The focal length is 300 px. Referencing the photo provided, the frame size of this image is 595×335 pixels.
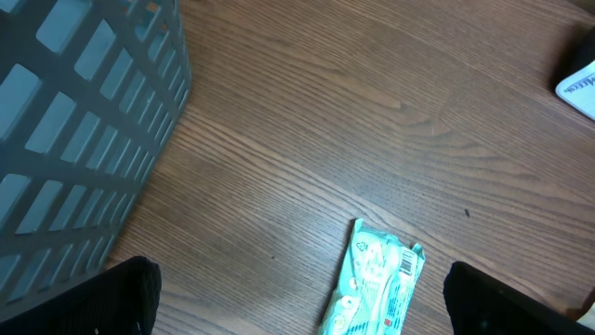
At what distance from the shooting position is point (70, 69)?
12.3 centimetres

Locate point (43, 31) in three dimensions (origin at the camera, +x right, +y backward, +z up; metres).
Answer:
(-0.089, -0.104, 0.048)

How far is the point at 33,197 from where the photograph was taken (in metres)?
0.135

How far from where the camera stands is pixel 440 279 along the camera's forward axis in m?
0.321

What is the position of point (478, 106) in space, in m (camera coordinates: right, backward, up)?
(0.219, -0.365, 0.075)

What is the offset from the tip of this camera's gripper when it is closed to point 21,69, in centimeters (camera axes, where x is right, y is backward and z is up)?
(-9.4, -0.7, 6.8)

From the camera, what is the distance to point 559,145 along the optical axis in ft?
1.207

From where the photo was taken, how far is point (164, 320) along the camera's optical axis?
0.285 metres

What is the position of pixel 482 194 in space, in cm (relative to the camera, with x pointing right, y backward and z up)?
(21.2, -34.5, -3.0)

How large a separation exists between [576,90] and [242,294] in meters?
0.450

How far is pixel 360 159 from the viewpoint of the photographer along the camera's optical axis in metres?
0.336

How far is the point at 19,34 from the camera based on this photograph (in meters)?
0.096

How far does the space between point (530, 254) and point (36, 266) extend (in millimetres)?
442

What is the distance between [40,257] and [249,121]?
0.701 ft

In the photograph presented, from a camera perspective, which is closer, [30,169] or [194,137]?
[30,169]

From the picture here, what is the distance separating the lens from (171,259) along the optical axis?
0.296 m

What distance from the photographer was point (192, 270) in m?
0.296

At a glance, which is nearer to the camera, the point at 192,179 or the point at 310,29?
the point at 192,179

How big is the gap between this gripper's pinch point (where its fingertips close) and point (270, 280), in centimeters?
22.3

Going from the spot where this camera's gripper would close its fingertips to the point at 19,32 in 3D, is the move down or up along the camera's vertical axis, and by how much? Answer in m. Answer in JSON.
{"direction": "up", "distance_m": 0.077}

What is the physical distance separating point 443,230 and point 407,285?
0.081 m

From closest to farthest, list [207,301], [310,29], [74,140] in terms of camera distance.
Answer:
1. [74,140]
2. [207,301]
3. [310,29]

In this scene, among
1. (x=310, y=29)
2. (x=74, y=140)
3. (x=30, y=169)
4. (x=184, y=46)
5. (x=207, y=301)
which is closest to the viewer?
(x=30, y=169)

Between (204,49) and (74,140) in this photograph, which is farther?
(204,49)

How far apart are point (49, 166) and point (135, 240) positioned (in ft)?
0.593

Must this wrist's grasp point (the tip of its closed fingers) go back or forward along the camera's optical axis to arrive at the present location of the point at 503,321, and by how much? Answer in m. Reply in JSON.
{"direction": "back", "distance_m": 0.025}

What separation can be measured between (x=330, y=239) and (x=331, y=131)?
0.117 m
